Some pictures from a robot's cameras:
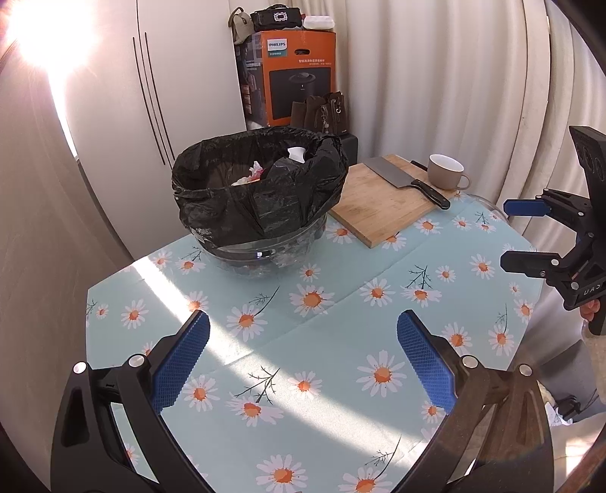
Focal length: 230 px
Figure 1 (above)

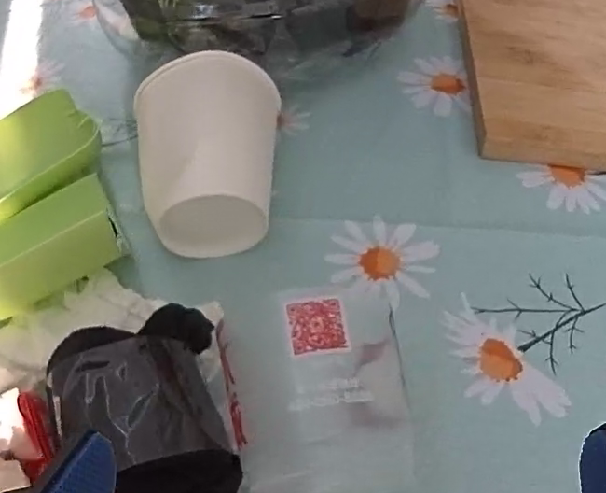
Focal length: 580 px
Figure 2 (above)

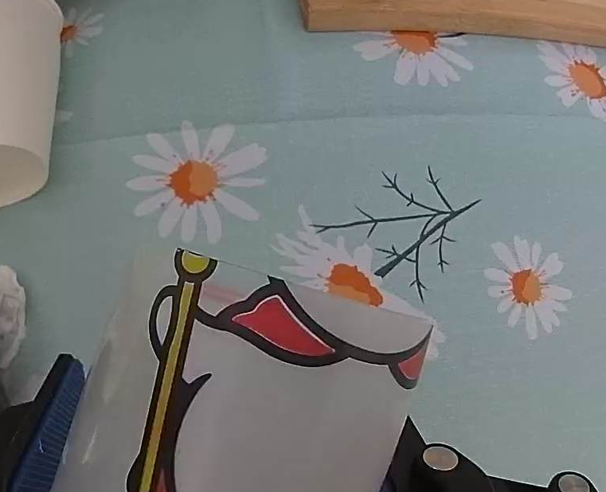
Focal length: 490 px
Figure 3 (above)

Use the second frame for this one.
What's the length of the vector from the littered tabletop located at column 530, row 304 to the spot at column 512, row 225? 4.9 cm
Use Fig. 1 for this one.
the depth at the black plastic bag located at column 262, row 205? 25.7 cm
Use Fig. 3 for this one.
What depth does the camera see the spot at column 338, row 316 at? 9.1 cm
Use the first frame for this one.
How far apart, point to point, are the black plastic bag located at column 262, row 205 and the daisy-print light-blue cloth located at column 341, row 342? 20.7 cm
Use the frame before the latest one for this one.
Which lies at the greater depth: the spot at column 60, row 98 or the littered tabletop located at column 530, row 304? the spot at column 60, row 98
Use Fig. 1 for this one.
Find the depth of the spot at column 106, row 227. 98.9 cm
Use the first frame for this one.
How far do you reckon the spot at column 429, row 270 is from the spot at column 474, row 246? 15.7 cm
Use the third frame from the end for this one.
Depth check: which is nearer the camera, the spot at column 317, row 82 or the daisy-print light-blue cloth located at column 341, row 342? the daisy-print light-blue cloth located at column 341, row 342
